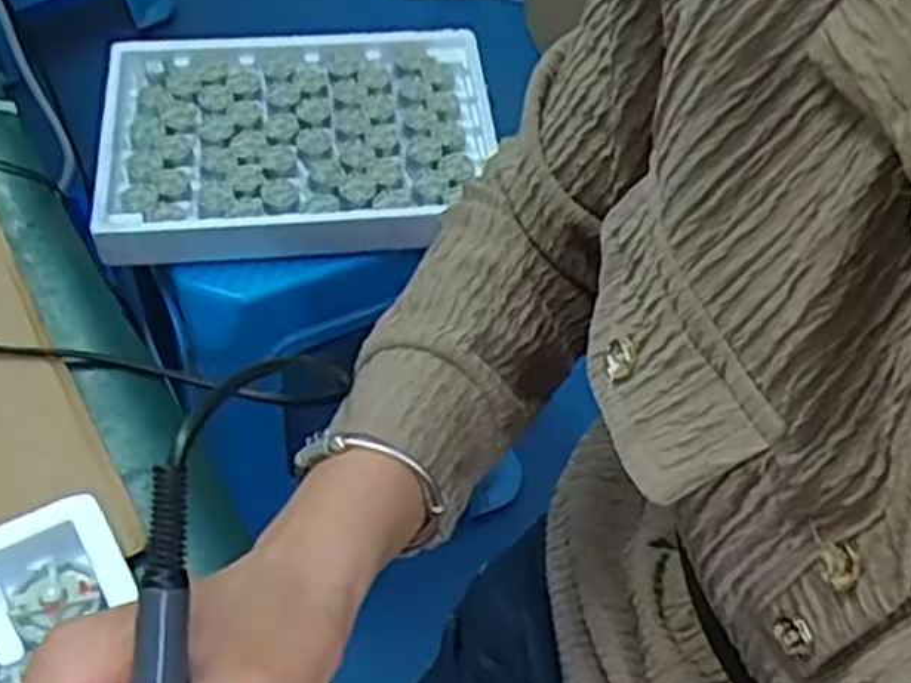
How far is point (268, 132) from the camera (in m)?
0.841
